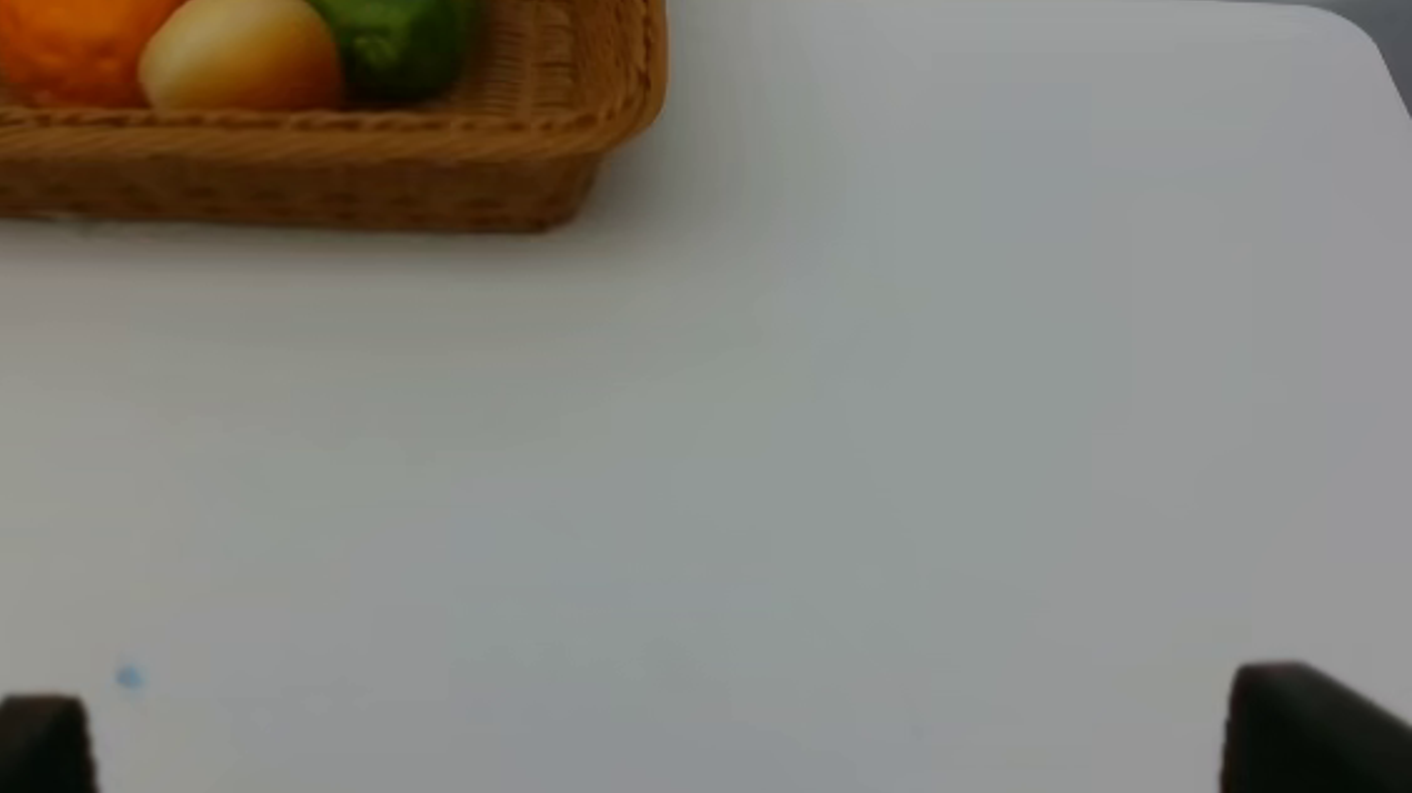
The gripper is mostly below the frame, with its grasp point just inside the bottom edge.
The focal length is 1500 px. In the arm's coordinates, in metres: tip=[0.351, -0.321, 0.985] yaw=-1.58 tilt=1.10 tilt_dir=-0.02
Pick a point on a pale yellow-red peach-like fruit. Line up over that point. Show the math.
Pale yellow-red peach-like fruit: at (241, 43)
Going straight down, the gripper lands: below the picture
Offset right in the picture ~ -0.124 m
Offset up in the picture ~ 0.372 m
Picture right, in the arm's axes = (cos(yaw), sin(yaw)) = (cos(-1.58), sin(-1.58)) = (-0.009, -1.000)
Picture up, in the arm's axes = (-sin(yaw), cos(yaw)) = (1.000, -0.009)
Move = offset right * picture right + offset up * picture up = -0.124 * (-0.009, -1.000) + 0.372 * (1.000, -0.009) = (0.373, 0.121) m
Target = tip + move = (0.351, -0.321) + (0.373, 0.121) = (0.724, -0.200) m
Distance to move = sqrt(0.373**2 + 0.121**2) = 0.392 m
Lined up before moving (within 0.02 m)? 0.392 >= 0.02, so no
